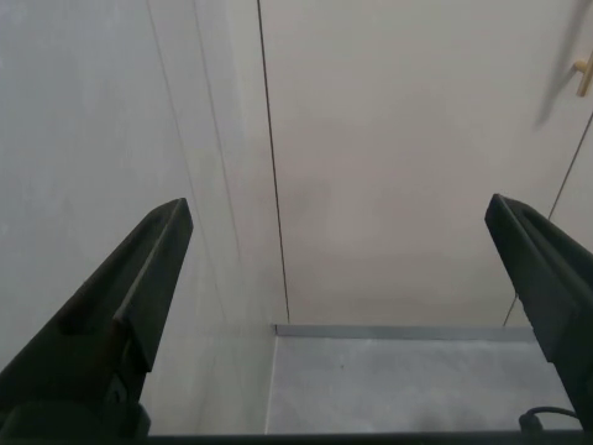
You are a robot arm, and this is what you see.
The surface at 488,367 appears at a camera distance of 74.8cm.
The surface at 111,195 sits 19.8cm from the camera.
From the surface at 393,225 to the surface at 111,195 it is 44.4cm.
